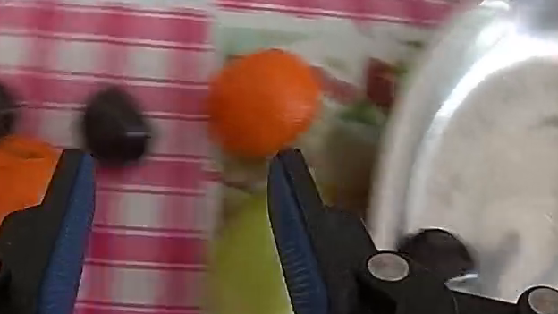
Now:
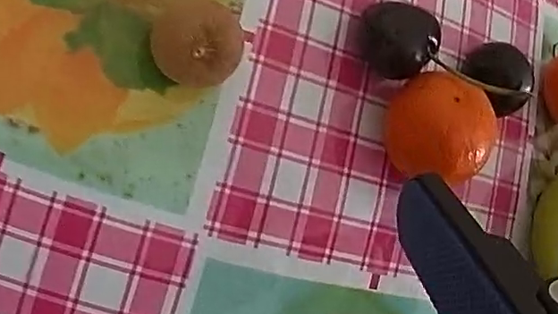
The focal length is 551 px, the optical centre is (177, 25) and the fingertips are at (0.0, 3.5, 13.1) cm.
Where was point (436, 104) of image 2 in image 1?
out of view
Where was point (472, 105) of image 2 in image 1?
[19, 171]
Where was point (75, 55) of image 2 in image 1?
out of view
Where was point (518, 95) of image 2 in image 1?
[131, 139]
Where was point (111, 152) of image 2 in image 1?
out of view
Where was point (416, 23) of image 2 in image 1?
out of view
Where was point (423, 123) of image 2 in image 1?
out of view
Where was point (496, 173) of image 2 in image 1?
[163, 224]
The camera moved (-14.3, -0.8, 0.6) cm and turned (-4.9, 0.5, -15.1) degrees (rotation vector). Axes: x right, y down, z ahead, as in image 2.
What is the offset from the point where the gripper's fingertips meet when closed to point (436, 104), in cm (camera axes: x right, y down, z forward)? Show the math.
Match in image 1: out of view, so can't triangulate
Estimated depth ≈ 14.8 cm
Right of the camera ≈ 7.6 cm
Down from the camera ≈ 2.3 cm
Offset = (right, down, depth) - fingertips = (7.6, 2.3, 14.8) - (0.0, 3.5, 13.1) = (7.6, -1.2, 1.7) cm
If I closed now, would that point be between the fingertips? no
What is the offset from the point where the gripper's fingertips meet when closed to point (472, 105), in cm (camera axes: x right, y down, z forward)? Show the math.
Match in image 1: (19, 171)
Lens distortion: too large to triangulate
Estimated depth ≈ 14.7 cm
Right of the camera ≈ 8.9 cm
Down from the camera ≈ 2.4 cm
Offset = (right, down, depth) - fingertips = (8.9, 2.4, 14.7) - (0.0, 3.5, 13.1) = (8.9, -1.1, 1.6) cm
If I closed now, would that point be between the fingertips? no
